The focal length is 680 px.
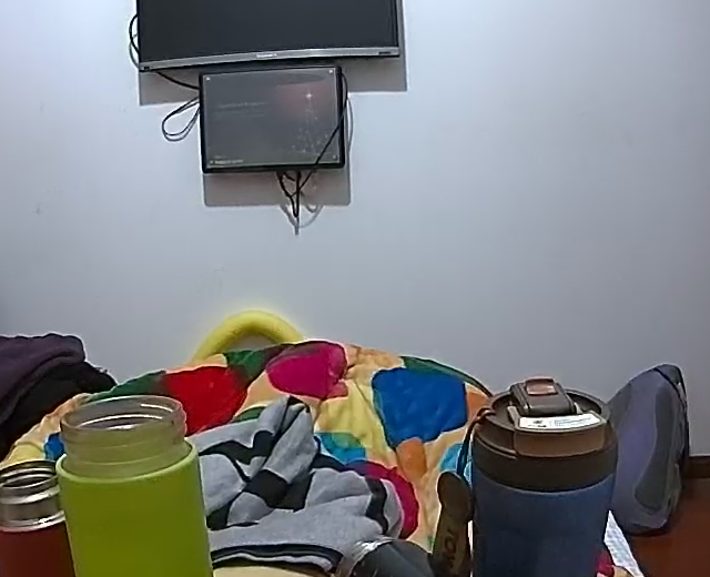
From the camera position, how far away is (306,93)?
1.881 metres

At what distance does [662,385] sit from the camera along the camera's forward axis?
5.993 ft

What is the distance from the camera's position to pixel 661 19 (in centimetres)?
190.6

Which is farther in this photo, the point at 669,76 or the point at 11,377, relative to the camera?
the point at 669,76

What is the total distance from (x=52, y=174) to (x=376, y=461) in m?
1.494

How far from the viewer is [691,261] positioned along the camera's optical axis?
2.011 meters

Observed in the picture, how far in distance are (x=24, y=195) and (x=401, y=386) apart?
1.477 metres

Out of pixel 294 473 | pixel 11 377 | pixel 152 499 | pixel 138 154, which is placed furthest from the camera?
pixel 138 154

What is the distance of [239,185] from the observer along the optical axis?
6.506 ft

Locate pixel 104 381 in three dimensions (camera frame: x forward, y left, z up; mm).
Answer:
(1222, 469, -168)

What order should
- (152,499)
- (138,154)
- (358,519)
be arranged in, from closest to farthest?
(152,499)
(358,519)
(138,154)

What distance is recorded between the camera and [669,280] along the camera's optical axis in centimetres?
202.0

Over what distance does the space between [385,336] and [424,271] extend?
0.747ft

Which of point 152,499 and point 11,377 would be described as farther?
point 11,377

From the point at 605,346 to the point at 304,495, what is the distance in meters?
1.481

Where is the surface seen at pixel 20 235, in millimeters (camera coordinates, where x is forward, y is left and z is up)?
(1988, 1044, 194)

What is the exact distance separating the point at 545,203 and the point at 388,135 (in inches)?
19.64

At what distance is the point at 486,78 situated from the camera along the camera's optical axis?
193.8 cm

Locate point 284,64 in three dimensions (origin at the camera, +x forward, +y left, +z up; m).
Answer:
(1.887, 0.185, 0.643)

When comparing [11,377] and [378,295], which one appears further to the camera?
[378,295]

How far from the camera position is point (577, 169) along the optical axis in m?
1.974

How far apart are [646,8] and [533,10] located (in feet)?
1.261

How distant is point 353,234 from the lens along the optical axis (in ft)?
6.585
